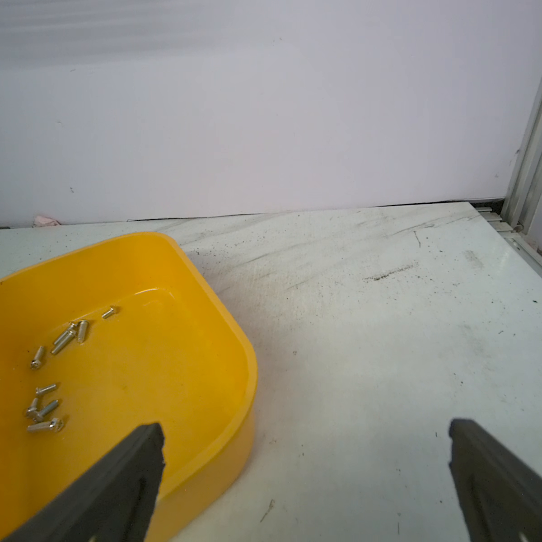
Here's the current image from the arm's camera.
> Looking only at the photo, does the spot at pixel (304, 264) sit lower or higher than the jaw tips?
higher
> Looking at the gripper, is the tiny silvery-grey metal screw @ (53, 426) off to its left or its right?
left
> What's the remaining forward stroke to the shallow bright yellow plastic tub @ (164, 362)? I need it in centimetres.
14.2
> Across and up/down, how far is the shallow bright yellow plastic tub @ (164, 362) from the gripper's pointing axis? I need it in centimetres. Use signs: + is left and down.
12.3, 10.3
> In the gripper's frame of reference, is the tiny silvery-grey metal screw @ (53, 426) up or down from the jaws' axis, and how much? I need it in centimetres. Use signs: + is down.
10.8
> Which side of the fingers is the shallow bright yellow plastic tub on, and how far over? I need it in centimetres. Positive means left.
12.3
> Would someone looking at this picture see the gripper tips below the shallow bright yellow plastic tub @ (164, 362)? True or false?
true
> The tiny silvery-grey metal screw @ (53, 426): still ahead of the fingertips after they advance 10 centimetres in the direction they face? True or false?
false
